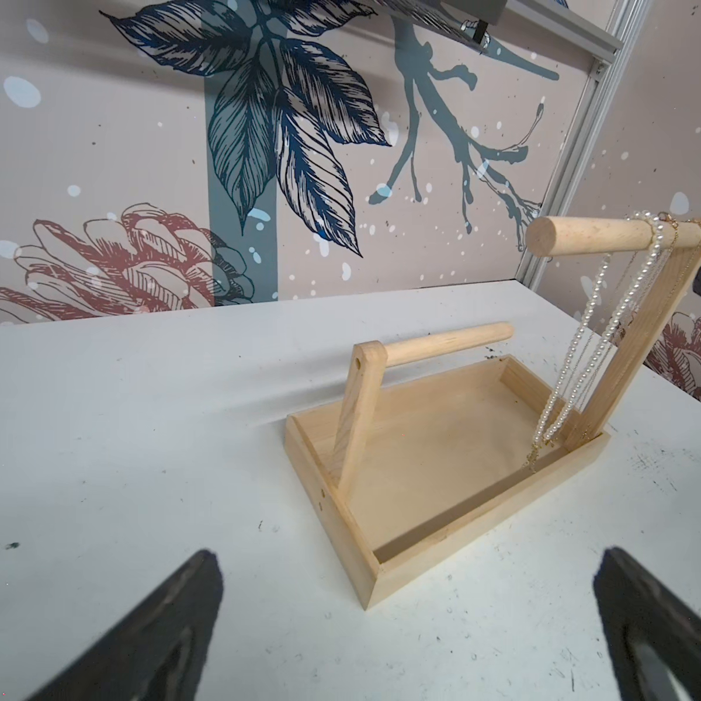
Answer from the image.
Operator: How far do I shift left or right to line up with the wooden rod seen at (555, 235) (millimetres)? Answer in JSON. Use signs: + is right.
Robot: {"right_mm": 72}
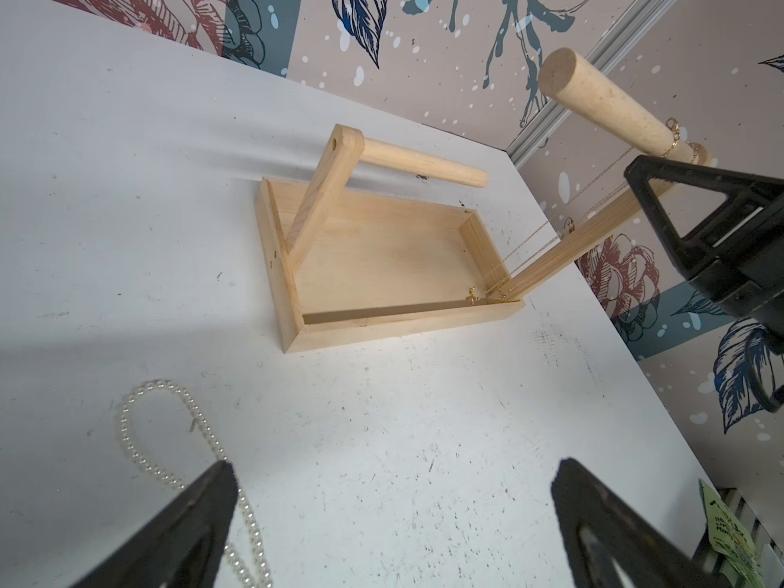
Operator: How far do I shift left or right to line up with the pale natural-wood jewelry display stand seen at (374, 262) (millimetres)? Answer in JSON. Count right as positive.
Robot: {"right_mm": -21}
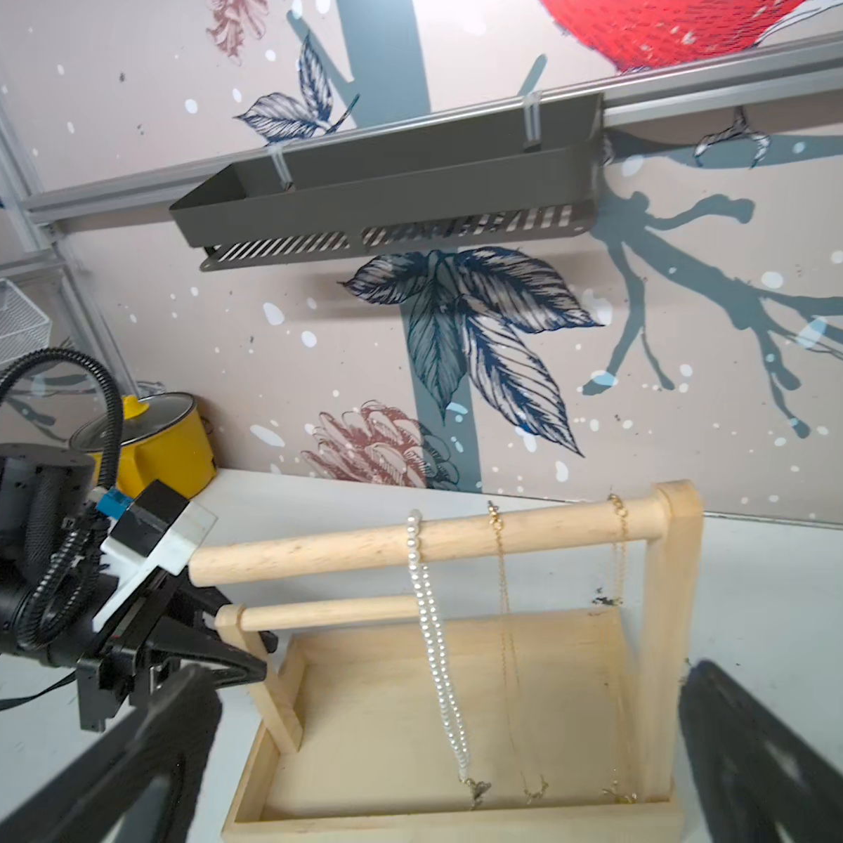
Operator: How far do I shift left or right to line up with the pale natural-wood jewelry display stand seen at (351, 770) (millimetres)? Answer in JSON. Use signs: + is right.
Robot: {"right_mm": -78}
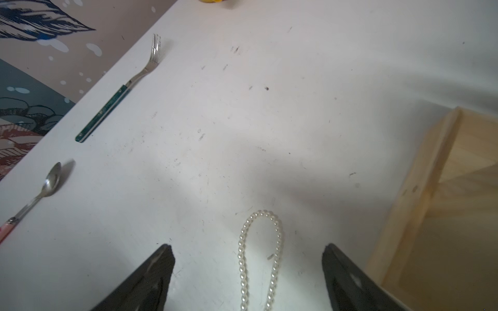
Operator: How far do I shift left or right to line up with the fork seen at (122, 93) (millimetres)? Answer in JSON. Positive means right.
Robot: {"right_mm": -220}
